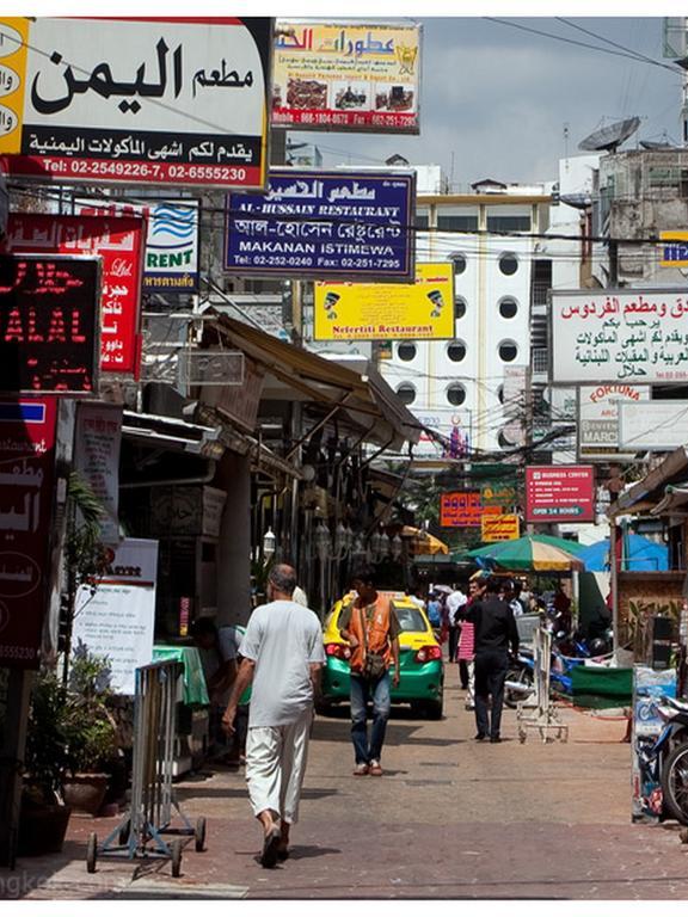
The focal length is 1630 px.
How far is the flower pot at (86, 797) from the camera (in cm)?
1142.2
